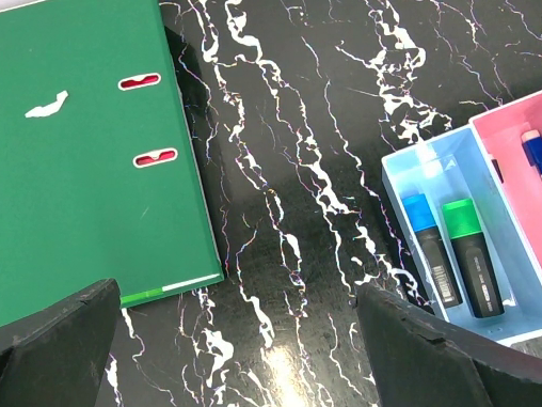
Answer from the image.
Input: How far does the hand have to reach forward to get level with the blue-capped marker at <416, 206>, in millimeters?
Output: About 187 mm.
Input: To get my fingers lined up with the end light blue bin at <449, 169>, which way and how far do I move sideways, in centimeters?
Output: 19.6 cm to the right.
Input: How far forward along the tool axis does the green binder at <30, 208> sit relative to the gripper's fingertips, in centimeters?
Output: About 17.8 cm.
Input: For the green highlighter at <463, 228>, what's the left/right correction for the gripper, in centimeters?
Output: 19.7 cm to the right.
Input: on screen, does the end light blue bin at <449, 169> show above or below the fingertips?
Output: Above.
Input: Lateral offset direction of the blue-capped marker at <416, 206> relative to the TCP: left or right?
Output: Right.
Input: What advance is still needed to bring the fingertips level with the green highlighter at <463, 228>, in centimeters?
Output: About 16.3 cm.
